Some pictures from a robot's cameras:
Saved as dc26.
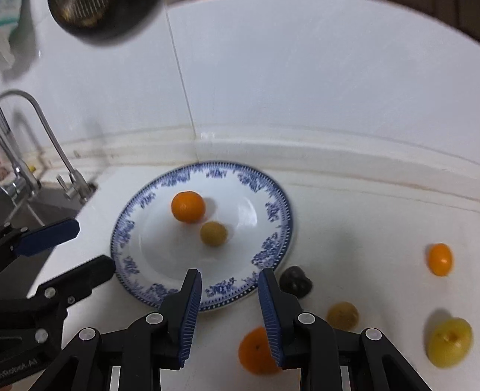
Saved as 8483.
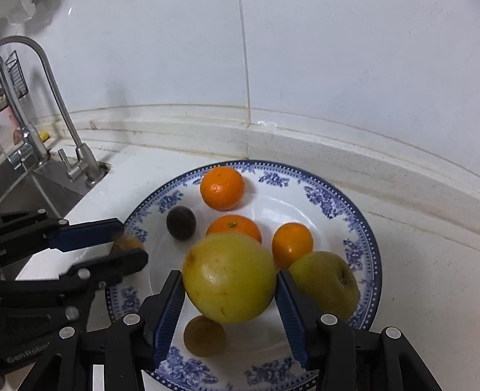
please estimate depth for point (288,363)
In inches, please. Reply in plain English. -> Roughly 4.2 inches from the viewpoint.
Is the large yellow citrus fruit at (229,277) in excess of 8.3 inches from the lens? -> No
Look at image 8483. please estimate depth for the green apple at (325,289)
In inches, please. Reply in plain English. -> Around 4.2 inches.
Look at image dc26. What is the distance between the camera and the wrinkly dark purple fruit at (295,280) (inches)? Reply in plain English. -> 7.2 inches, roughly.
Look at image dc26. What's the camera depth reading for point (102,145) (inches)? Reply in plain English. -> Point (102,145) sits about 15.4 inches away.
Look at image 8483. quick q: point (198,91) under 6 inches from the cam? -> No
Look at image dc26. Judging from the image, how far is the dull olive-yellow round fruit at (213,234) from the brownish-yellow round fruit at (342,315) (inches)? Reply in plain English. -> Around 5.9 inches.
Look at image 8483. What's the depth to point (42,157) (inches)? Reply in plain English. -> Close to 15.1 inches.
